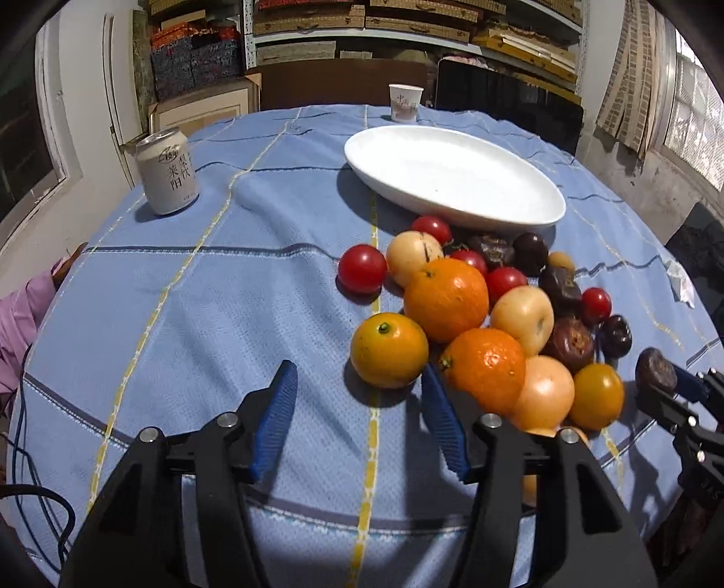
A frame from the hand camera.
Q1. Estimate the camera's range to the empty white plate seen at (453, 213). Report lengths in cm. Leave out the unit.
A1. 19.2

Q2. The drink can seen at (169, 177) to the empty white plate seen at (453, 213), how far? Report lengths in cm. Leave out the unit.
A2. 27.5

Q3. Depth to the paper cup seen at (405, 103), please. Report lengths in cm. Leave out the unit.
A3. 46.3

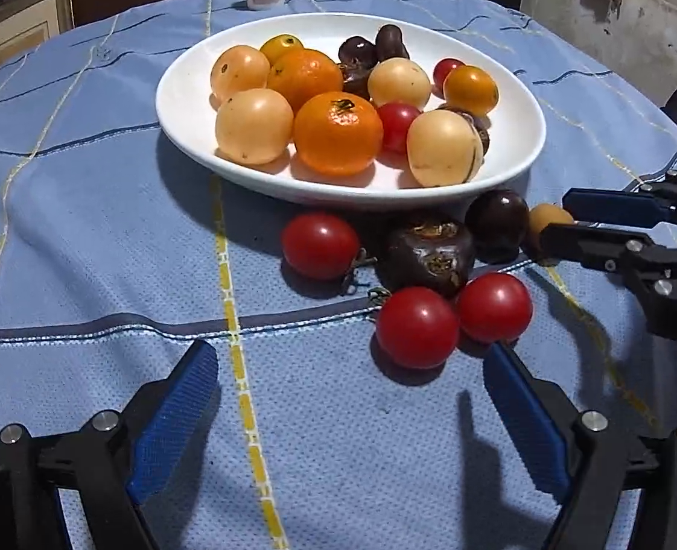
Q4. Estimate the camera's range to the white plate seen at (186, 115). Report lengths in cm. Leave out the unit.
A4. 19.6

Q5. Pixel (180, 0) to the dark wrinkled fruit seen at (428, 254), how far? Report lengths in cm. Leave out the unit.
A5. 60.1

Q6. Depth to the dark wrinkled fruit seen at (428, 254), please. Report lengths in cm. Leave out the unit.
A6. 14.6

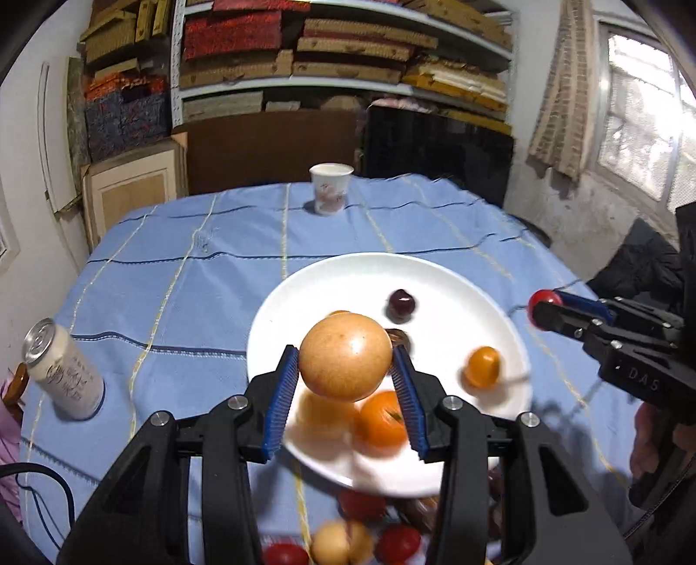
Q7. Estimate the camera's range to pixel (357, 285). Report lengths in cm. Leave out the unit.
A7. 30.2

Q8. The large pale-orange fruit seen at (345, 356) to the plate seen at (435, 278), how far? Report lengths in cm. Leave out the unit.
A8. 22.9

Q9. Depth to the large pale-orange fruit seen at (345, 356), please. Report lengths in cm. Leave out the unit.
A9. 10.6

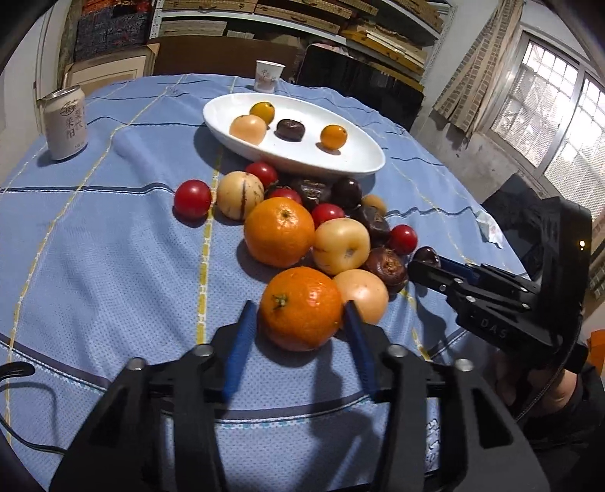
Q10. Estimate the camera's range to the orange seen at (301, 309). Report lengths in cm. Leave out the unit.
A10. 10.8

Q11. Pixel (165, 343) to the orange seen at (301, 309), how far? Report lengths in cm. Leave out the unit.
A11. 7.8

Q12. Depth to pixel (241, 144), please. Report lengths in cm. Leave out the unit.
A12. 19.7

